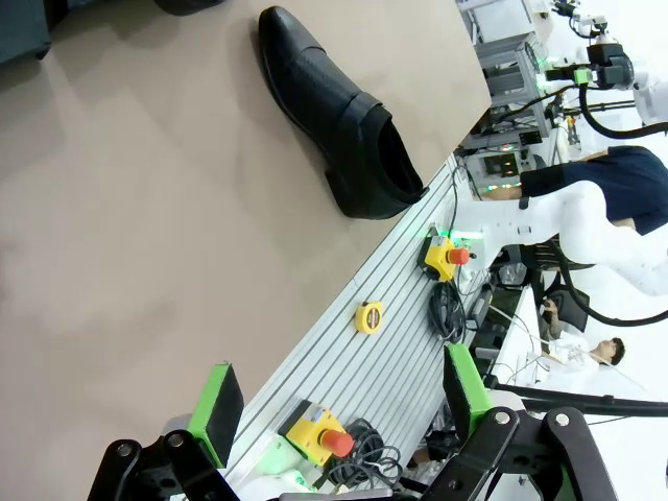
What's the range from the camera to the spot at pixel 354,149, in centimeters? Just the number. 37.3
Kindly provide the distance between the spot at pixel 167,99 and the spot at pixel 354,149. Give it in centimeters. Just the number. 18.8
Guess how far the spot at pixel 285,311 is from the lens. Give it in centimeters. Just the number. 39.8
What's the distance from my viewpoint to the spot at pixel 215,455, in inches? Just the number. 4.0
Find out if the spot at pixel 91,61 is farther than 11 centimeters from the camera yes
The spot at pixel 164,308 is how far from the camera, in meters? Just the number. 0.298
